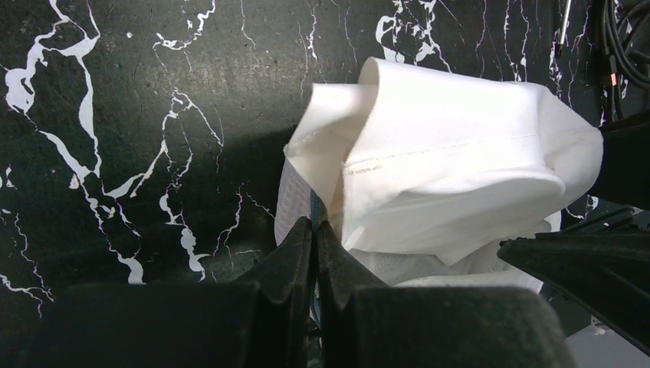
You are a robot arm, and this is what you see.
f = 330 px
<question>Guess how far the white bra at <453, 169> is from the lens. No need to be exact.</question>
<answer>11 centimetres.</answer>
<question>Need depth of the point at <329, 233> from the camera. No need to be exact.</question>
<answer>12 centimetres.</answer>
<question>Depth of the point at <265, 117> from the viewer? No need to be exact.</question>
<answer>21 centimetres.</answer>
<question>Estimate the camera's range to the point at <34, 270>. No need to be exact.</question>
<answer>17 centimetres.</answer>
